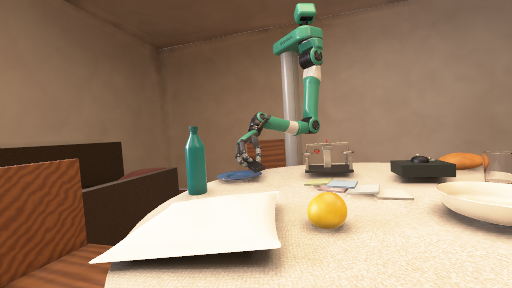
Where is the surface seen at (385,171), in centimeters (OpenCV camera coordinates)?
(59.4, 12.6, 98.6)

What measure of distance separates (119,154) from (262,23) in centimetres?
283.9

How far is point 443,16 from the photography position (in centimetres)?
290.5

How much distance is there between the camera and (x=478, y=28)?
2814 mm

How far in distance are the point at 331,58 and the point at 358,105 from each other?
833 mm

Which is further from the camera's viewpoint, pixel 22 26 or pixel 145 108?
pixel 145 108

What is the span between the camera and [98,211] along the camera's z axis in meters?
1.68

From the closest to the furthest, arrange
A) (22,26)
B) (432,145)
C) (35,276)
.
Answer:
(35,276) → (22,26) → (432,145)

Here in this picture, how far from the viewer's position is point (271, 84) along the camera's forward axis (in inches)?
141.06

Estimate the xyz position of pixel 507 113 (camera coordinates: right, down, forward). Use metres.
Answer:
(3.261, -0.395, 2.786)

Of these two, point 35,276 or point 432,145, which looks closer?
point 35,276

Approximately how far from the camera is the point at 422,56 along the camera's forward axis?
2996 millimetres

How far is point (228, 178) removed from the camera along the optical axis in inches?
38.37

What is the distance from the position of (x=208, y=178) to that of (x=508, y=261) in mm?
3925

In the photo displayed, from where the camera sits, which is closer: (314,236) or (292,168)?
(314,236)

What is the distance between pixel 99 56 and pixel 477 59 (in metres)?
5.08

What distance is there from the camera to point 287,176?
3.316 feet

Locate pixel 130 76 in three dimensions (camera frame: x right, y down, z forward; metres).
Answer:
(-2.012, -1.082, 3.445)

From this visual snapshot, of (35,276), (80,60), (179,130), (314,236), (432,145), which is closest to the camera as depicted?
(314,236)

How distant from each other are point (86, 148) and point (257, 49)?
2801 mm

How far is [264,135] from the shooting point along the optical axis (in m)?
3.67

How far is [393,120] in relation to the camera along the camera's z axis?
10.294ft

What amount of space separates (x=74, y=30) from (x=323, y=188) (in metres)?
3.50
